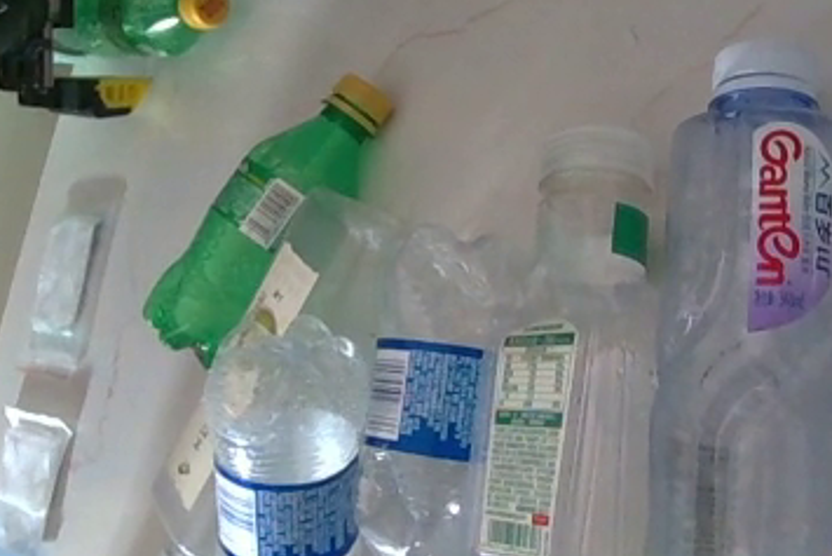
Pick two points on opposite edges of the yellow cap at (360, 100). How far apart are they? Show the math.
Real span ≈ 3.0 cm
Edges: (336, 84), (386, 118)
Apparent span = √((386 − 336)² + (118 − 84)²) = 60 px
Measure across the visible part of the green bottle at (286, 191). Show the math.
Real span ≈ 16.2 cm
Edges: (160, 336), (376, 89)
Apparent span = √((376 − 160)² + (336 − 89)²) = 328 px
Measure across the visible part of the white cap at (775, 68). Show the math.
Real span ≈ 3.1 cm
Edges: (713, 67), (816, 69)
Apparent span = √((816 − 713)² + (69 − 67)²) = 103 px
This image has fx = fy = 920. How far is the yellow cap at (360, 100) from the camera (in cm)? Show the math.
Depth = focal length × real span / apparent span = 920 × 3.0 / 60 = 46.0 cm
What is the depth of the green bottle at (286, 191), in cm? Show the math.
Depth = focal length × real span / apparent span = 920 × 16.2 / 328 = 45.4 cm
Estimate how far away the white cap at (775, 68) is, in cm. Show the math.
Depth = focal length × real span / apparent span = 920 × 3.1 / 103 = 27.7 cm
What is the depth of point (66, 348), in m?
0.647
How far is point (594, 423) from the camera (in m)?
0.282
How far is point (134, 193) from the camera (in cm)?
64.3
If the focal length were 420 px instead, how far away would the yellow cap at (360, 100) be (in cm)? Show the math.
Depth = focal length × real span / apparent span = 420 × 3.0 / 60 = 21.0 cm
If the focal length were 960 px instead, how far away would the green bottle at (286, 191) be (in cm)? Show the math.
Depth = focal length × real span / apparent span = 960 × 16.2 / 328 = 47.4 cm
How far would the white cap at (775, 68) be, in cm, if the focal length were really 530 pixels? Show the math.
Depth = focal length × real span / apparent span = 530 × 3.1 / 103 = 16.0 cm
